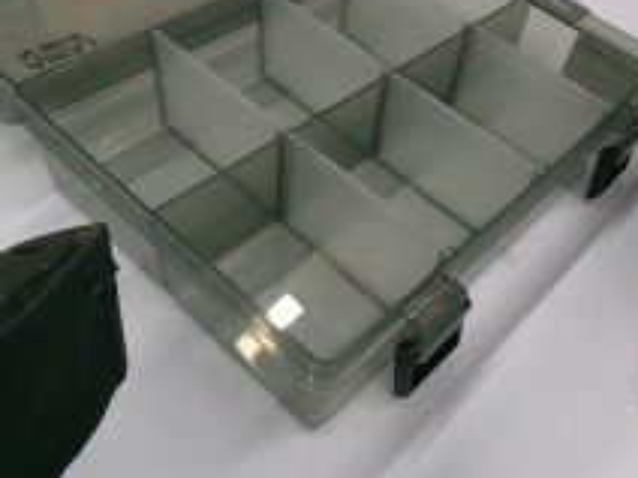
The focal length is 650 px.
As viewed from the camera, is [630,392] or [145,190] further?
[145,190]

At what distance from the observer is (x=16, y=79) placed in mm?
235

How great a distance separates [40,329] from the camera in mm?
74

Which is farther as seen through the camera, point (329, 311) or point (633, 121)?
point (633, 121)

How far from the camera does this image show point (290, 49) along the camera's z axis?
0.830 ft

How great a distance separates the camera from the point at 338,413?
18.6cm

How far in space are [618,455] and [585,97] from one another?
12.3cm

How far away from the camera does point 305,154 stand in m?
0.195

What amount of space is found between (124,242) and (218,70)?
0.274 feet

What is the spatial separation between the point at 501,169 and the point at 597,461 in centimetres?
9.5

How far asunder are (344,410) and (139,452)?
2.19 inches

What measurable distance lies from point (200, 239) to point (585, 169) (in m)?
0.157

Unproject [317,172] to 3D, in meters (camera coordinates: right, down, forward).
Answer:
(0.000, -0.020, 0.196)

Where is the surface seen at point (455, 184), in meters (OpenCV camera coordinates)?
(0.049, -0.019, 0.227)

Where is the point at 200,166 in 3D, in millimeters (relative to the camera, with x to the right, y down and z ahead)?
(-42, -26, 242)

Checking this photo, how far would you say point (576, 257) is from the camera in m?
0.230

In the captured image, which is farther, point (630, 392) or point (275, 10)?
point (275, 10)

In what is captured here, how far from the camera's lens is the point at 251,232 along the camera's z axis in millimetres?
218

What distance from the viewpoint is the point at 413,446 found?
18.1 cm

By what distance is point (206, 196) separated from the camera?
0.614ft

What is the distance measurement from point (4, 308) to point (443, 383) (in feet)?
0.484

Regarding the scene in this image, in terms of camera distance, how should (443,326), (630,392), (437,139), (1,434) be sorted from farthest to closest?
(437,139)
(630,392)
(443,326)
(1,434)

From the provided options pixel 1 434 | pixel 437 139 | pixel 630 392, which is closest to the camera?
pixel 1 434
